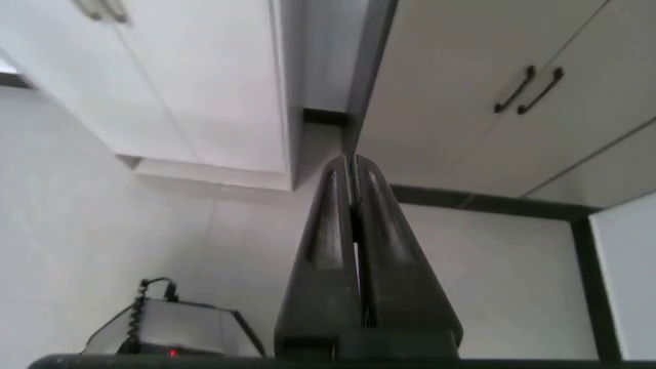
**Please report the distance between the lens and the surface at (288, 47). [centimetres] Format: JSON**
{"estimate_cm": 68.8}

